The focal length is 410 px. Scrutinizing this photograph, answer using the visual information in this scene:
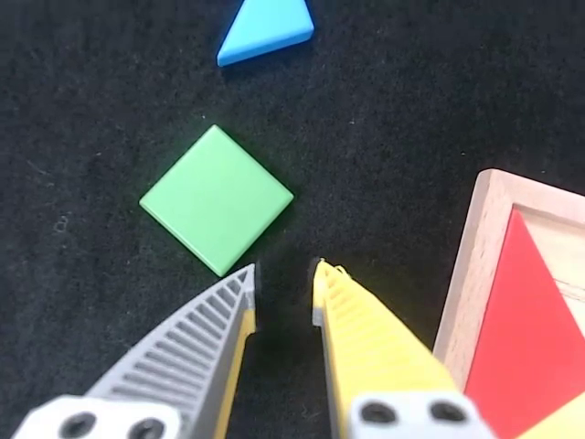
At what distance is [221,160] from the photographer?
131mm

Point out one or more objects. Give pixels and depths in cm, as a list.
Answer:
- green square (217, 198): 13.0 cm
- black table (411, 91): 15.1 cm
- light blue triangle (266, 31): 13.8 cm
- square wooden tray (471, 275): 14.3 cm

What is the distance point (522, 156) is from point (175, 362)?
5.50 inches

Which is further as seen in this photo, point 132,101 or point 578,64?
point 578,64

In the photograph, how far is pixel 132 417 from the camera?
69 millimetres

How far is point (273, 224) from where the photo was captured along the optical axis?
0.465 feet

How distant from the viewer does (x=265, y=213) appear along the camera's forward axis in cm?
13.2

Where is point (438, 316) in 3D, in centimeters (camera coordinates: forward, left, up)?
(14.7, -5.5, -3.6)

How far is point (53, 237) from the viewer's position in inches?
5.23

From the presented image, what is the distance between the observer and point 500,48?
15.6 cm

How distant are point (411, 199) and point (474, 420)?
88 millimetres

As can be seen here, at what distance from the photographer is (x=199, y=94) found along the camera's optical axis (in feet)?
0.46

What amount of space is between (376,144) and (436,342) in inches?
2.83

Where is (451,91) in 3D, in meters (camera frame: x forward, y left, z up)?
(0.152, -0.061, 0.045)

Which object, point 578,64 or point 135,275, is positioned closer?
point 135,275

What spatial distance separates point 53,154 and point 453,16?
0.487 feet

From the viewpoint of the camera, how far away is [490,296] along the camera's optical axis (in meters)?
0.14
